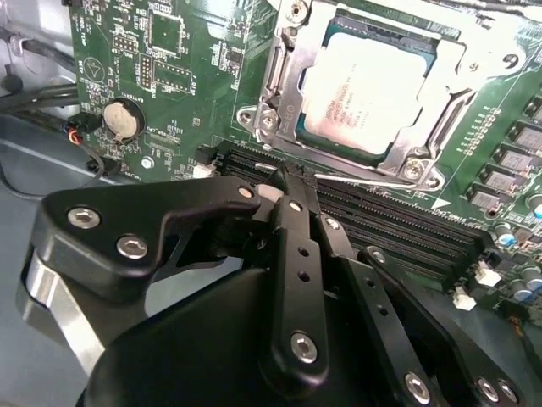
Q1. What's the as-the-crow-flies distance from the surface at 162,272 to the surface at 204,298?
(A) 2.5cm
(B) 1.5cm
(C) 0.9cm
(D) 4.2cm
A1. A

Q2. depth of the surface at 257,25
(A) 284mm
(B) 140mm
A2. B

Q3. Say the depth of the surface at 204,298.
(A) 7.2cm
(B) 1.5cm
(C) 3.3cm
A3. A

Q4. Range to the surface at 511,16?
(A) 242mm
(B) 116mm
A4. B

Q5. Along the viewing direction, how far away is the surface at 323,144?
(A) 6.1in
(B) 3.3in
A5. A

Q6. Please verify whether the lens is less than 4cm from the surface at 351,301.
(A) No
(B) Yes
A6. A

